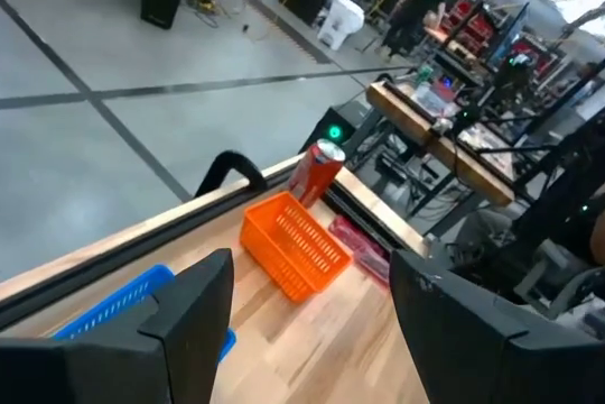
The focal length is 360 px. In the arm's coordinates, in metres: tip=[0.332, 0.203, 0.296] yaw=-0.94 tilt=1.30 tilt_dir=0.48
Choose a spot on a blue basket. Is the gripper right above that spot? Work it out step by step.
Blue basket: at (139, 287)
Going straight down, the gripper lands: below the image
Error right in the image ≈ -0.040 m
Error up in the image ≈ 0.158 m
Image right, in the arm's axes = (cos(yaw), sin(yaw)) = (cos(-0.94), sin(-0.94)) = (0.590, -0.808)
Image up, in the arm's axes = (-sin(yaw), cos(yaw)) = (0.808, 0.590)
Move = error right × image right + error up × image up = -0.040 × (0.590, -0.808) + 0.158 × (0.808, 0.590) = (0.104, 0.126) m
Goal = tip + move = (0.332, 0.203) + (0.104, 0.126) = (0.436, 0.329) m
Length of the move = √(0.104² + 0.126²) = 0.163 m
Lined up (within 0.02 m)? 0.163 ≥ 0.02, so no
